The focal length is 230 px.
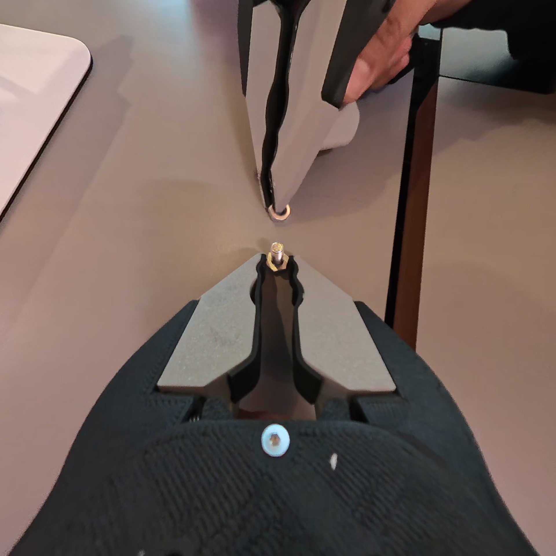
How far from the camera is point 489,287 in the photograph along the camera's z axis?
0.499 ft

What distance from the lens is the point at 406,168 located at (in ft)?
0.604

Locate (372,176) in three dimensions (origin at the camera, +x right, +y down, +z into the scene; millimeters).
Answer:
(70, -75, 173)

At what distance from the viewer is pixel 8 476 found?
12.5cm

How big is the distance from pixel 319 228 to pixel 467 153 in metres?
0.130

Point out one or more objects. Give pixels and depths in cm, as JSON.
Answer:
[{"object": "grey-brown table", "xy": [150, 210], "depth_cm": 16.5}, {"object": "dark vertical post", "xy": [412, 210], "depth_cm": 16.9}, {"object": "brass-and-steel bolt", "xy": [277, 255], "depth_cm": 13.5}, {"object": "nut", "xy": [279, 212], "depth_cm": 16.0}]

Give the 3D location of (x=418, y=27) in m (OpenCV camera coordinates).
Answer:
(0.129, -0.229, 0.214)

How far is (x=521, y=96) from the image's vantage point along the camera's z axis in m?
0.191

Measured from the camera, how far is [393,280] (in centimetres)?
15.9

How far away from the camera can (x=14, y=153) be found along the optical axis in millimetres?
173

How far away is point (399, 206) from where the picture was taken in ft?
0.571

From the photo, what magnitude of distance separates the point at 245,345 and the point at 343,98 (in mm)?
121

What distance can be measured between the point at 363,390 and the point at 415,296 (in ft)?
0.367

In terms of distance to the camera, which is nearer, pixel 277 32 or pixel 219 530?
pixel 219 530

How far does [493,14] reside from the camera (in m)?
0.151

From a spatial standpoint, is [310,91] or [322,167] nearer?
[310,91]

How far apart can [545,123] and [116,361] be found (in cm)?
35.6
